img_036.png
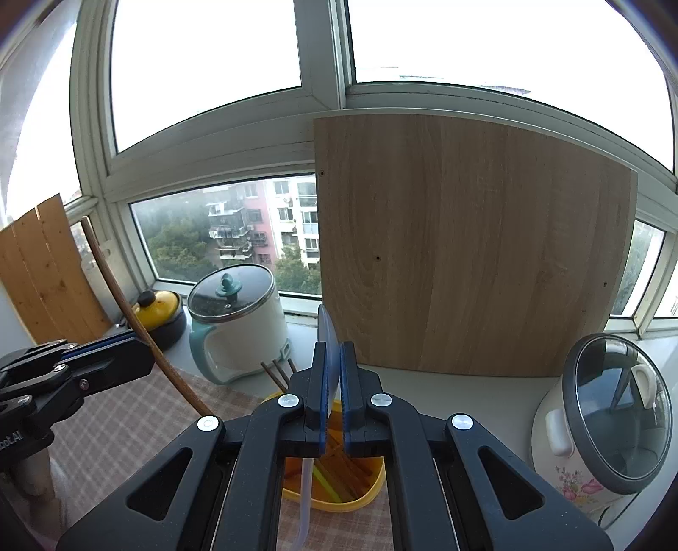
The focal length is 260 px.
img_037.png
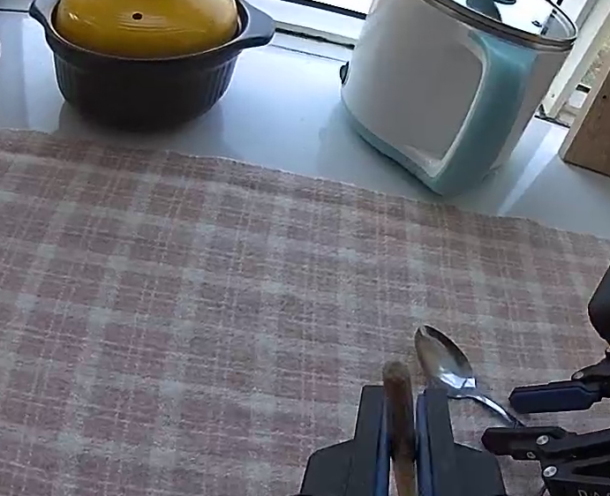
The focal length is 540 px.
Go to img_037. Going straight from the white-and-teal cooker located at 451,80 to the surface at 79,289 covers 285 mm.
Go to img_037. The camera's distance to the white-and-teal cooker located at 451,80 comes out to 367 mm.
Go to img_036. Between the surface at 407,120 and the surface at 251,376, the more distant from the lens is the surface at 251,376.
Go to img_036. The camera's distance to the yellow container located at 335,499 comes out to 243 mm.
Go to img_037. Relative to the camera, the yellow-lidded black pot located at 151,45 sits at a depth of 347 mm.
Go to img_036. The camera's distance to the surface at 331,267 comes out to 402 mm.
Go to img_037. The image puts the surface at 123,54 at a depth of 344 mm.
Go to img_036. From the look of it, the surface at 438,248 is 341 mm from the camera.
